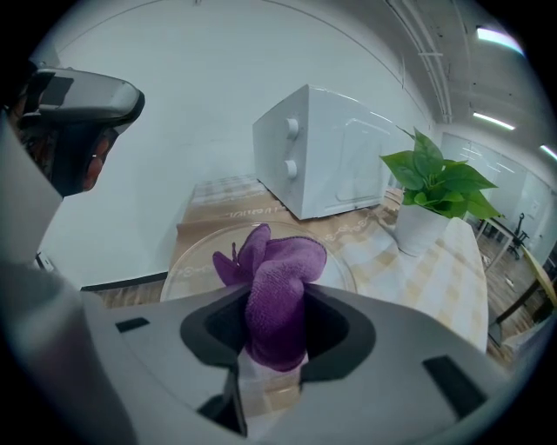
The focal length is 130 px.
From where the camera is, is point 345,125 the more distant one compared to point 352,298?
yes

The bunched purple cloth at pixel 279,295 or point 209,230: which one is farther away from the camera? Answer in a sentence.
Of the bunched purple cloth at pixel 279,295 and point 209,230, the camera is farther from point 209,230.

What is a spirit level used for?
A spirit level is used to check whether a surface is horizontal or vertical.

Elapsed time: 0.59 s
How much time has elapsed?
The elapsed time is 0.59 s.

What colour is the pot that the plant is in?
The pot is white.

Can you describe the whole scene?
A gripper with dark jaws is holding a piece of fabric over a round, clear plate-like object on a covered table. A white box-shaped appliance with two knobs and a leafy plant in a pot stand on the table. Behind them are a plain wall and a room with ceiling lights and other furniture.

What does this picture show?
A gripper holds a bunched piece of fabric above a table that has a white appliance and a potted plant on it.

